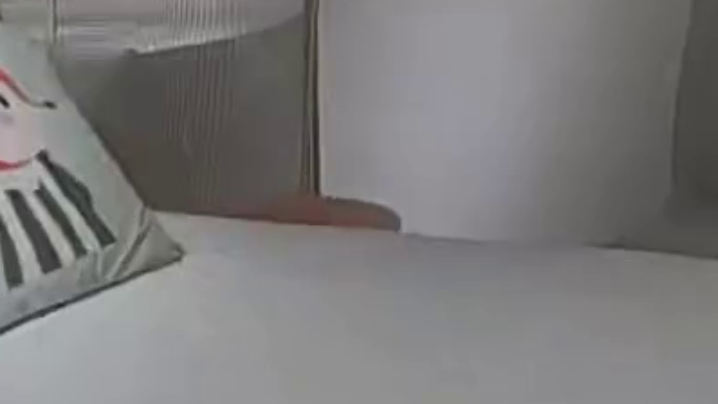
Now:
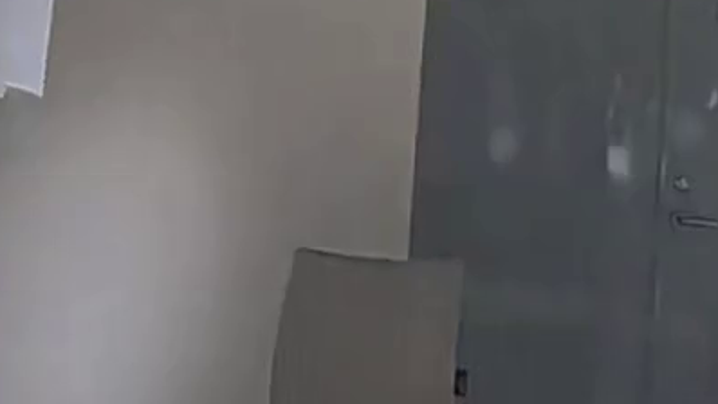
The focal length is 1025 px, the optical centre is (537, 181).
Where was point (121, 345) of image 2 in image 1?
[494, 100]
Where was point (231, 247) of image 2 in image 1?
out of view
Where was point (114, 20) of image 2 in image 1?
out of view
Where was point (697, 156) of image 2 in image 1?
out of view
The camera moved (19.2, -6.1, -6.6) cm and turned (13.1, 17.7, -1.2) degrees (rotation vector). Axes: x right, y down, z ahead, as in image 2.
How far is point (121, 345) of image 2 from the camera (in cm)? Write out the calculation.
Same point in image 1: (494, 100)
Lens distortion: too large to triangulate
Depth: about 276.1 cm
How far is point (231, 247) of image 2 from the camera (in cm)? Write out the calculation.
Same point in image 1: out of view, so can't triangulate
Depth: about 283.1 cm
